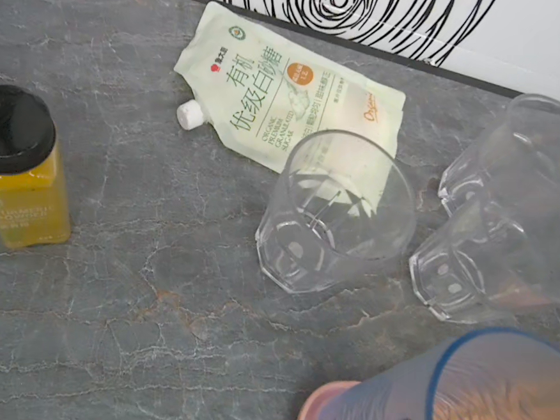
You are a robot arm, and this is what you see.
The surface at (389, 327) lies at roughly 342 mm from the camera.
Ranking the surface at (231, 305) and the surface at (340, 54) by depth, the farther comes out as the surface at (340, 54).
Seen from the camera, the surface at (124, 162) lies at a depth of 319 mm.
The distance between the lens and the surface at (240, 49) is 391 mm.
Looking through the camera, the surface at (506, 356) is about 197 mm away.
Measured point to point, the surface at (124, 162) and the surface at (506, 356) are 262 mm apart.
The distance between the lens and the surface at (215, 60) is 372 mm.
